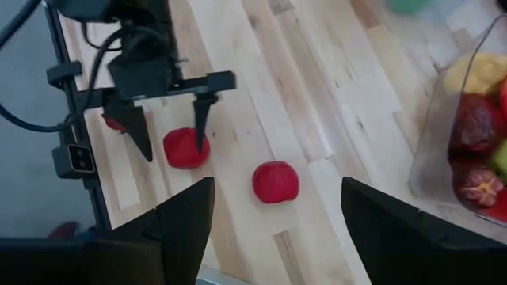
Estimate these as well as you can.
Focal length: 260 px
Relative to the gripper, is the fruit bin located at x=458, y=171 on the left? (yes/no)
no
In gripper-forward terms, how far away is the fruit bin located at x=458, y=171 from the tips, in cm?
18.8
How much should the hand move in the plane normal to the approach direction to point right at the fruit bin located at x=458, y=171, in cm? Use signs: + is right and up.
(24.3, -8.8)
